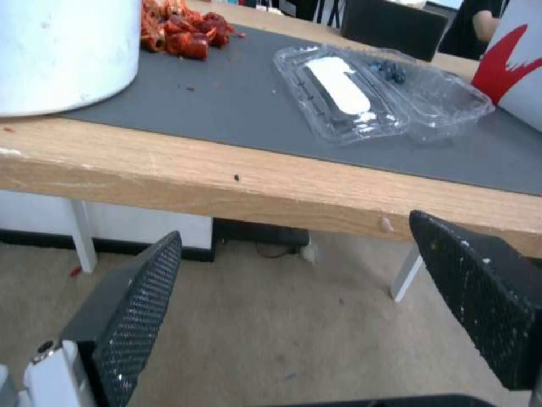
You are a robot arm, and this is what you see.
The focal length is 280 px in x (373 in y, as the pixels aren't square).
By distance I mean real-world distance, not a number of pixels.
1. how far between pixel (516, 31) and pixel (313, 224)
Reply in plain English.
The direct distance between pixel (516, 31) and pixel (313, 224) works out to 49.3 cm.
2. please estimate depth for pixel (268, 334)
Reply in plain English.
The estimated depth of pixel (268, 334) from the camera is 98.3 cm.
3. Going by depth from the camera, is pixel (139, 200) the nearer one relative to pixel (516, 31)? Return a boolean.
true
